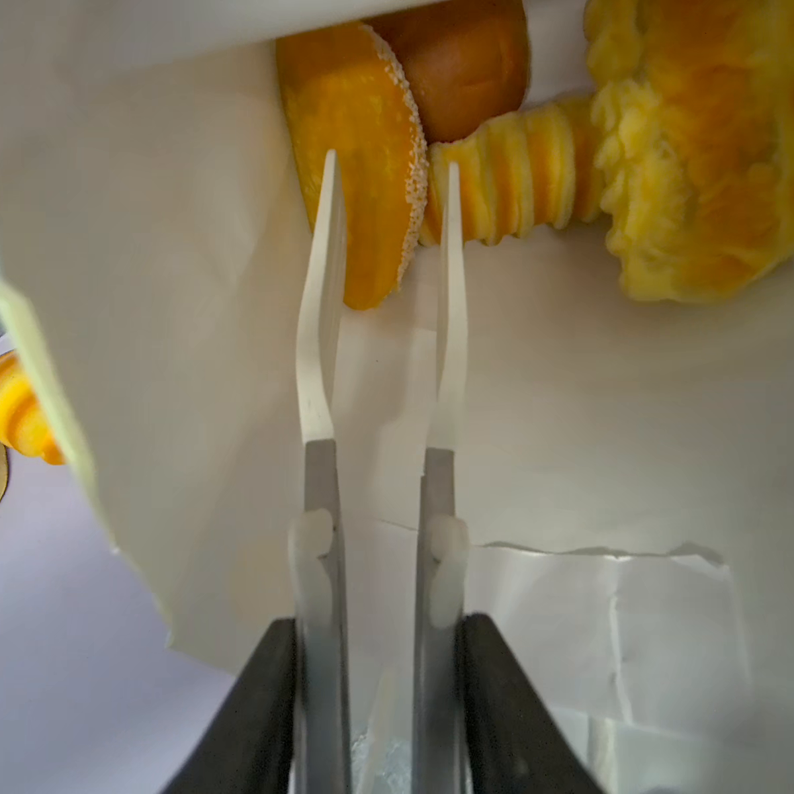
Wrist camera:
[INFO] fingertip distance (the long ridged loaf at (519,179)): 18.7 cm
[INFO] tool tip to the brown round bun at (463,61): 21.5 cm
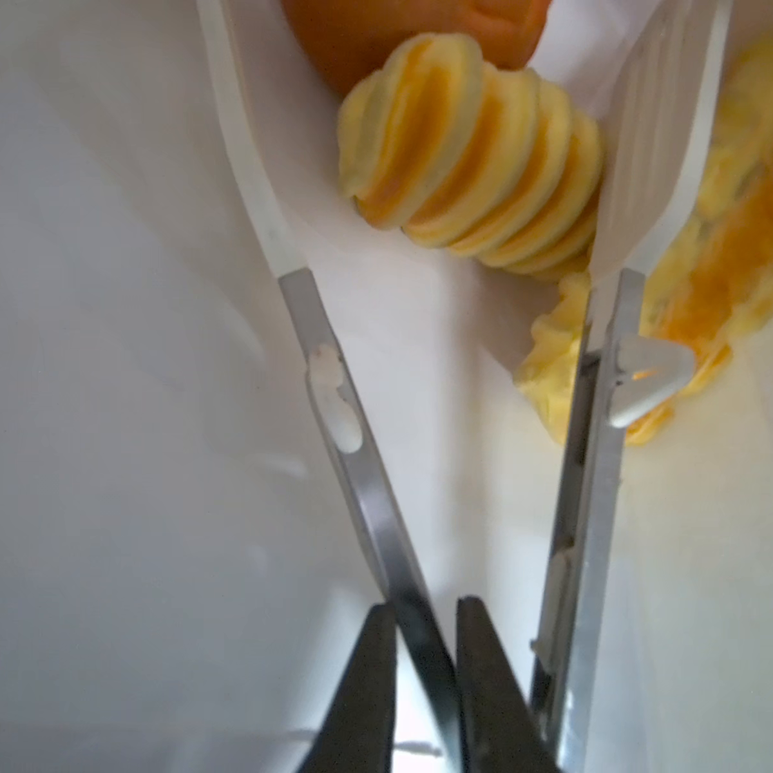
[INFO] fingertip distance (the ridged yellow-orange loaf at (466,152)): 12.0 cm
